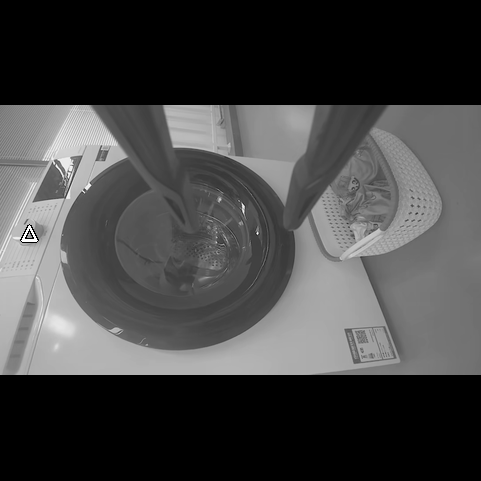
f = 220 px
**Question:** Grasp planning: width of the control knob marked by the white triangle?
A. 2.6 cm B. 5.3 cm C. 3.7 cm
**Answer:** B. 5.3 cm

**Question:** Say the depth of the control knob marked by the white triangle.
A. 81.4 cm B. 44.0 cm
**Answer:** B. 44.0 cm

